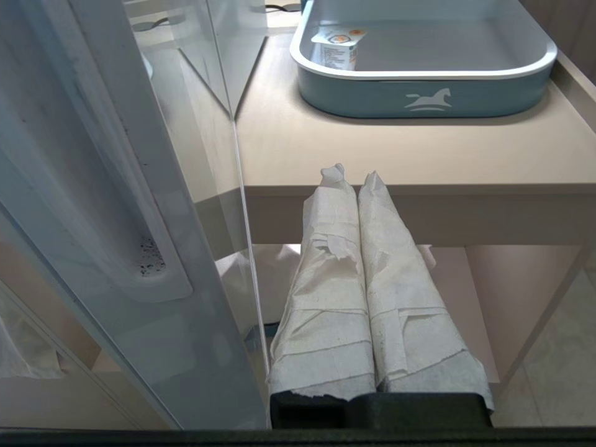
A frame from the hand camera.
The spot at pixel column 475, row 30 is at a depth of 0.69 m.
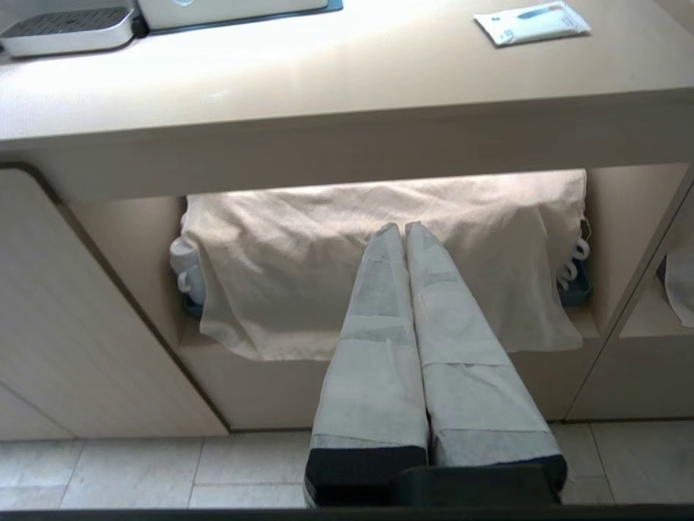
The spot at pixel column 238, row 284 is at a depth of 0.90 m.
